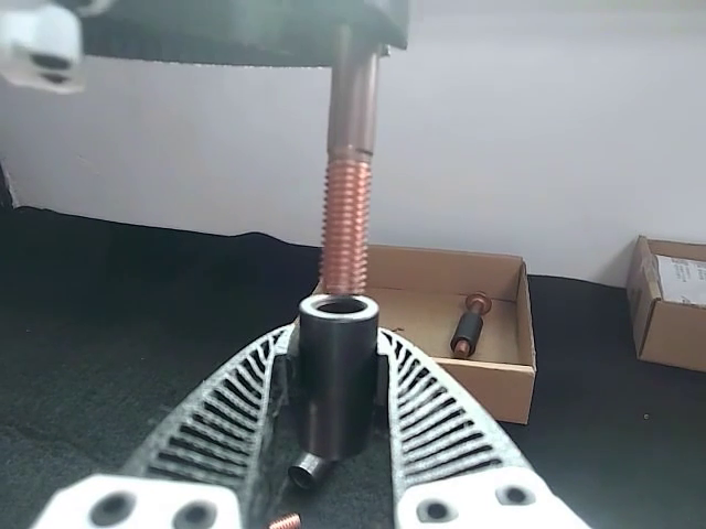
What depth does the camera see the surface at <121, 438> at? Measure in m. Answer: ~0.311 m.
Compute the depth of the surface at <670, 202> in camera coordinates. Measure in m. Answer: ~0.404 m.
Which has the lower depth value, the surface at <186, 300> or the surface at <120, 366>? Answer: The surface at <120, 366>.
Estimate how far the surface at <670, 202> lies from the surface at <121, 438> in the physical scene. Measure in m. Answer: ~0.438 m.
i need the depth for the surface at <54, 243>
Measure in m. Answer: ~0.586 m.
